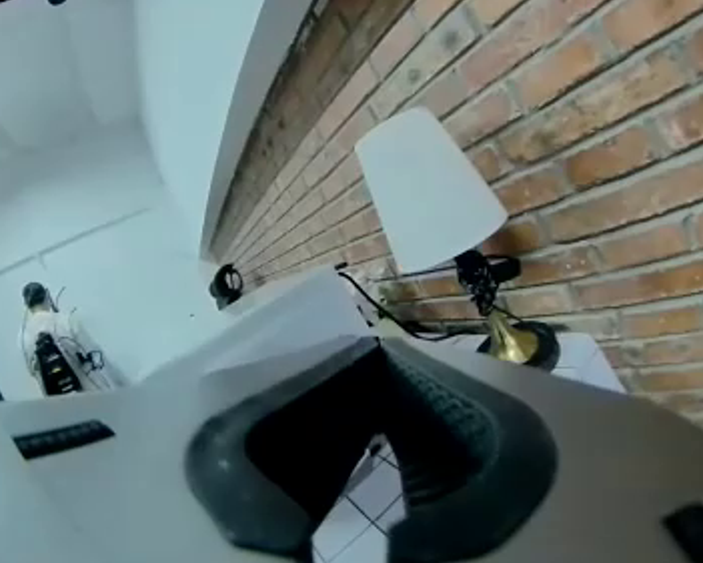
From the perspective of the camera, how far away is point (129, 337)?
8.367 feet

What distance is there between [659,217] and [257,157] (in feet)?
3.49

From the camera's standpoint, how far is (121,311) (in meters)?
2.54

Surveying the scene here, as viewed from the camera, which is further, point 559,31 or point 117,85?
point 117,85

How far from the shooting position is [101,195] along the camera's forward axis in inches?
97.67

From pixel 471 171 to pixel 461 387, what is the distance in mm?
304

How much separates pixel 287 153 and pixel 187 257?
8.160ft

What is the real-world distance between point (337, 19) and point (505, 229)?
0.47 metres

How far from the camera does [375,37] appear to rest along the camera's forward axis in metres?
0.38

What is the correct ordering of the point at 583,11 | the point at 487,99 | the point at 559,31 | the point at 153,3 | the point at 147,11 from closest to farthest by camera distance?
the point at 583,11, the point at 559,31, the point at 487,99, the point at 153,3, the point at 147,11

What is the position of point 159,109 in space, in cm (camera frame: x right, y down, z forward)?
(-118.1, -94.0, 144.8)

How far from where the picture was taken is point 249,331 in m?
0.40

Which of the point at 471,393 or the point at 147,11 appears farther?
the point at 147,11

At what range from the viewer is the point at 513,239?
1.358 feet

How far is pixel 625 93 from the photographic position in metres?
0.20

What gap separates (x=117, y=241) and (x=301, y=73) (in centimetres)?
291.3

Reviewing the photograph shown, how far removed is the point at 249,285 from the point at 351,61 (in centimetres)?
184.4

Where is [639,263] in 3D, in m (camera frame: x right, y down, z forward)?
(0.353, 0.003, 0.288)

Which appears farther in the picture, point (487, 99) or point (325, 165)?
point (325, 165)

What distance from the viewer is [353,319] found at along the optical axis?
1.532ft

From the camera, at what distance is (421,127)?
0.31 meters

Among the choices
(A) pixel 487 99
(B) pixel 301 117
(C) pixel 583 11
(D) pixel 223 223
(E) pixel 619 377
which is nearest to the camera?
(C) pixel 583 11

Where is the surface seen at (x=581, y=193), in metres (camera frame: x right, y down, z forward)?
(0.282, -0.092, 0.300)
